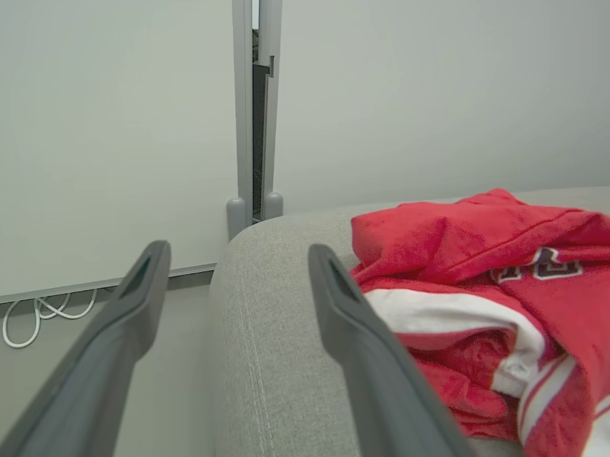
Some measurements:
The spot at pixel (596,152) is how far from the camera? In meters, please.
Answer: 0.95
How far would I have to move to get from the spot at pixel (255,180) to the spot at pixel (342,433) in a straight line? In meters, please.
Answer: 0.56
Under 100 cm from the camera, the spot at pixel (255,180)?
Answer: Yes.
